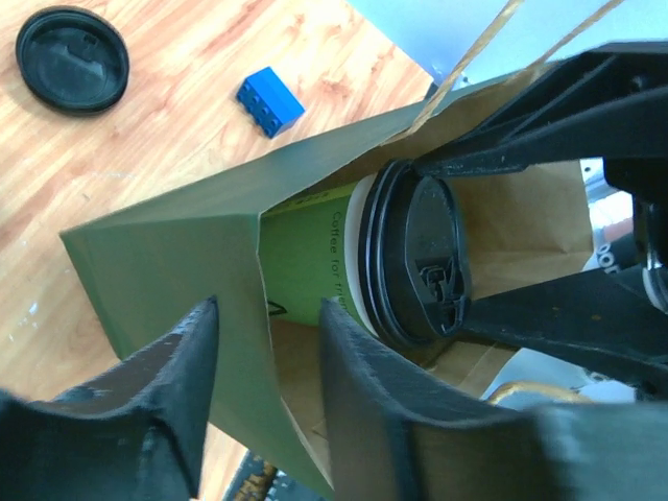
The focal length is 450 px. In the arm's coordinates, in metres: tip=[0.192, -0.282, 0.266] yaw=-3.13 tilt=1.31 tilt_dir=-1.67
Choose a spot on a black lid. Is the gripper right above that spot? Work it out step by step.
Black lid: at (71, 54)
Going straight down, the gripper lands at: (267, 307)
Offset right in the image ≈ -0.106 m
Offset up in the image ≈ 0.279 m
Image right, in the arm's axes = (cos(yaw), sin(yaw)) = (cos(-3.13), sin(-3.13)) = (-1.000, -0.012)
Image up, in the arm's axes = (-sin(yaw), cos(yaw)) = (0.012, -1.000)
Move = offset right × image right + offset up × image up = -0.106 × (-1.000, -0.012) + 0.279 × (0.012, -1.000) = (0.109, -0.278) m
New position = tip + move = (0.192, -0.282) + (0.109, -0.278) = (0.301, -0.560) m
Distance to move = √(0.109² + (-0.278)²) = 0.299 m
Lined up (within 0.02 m)? 0.299 ≥ 0.02, so no
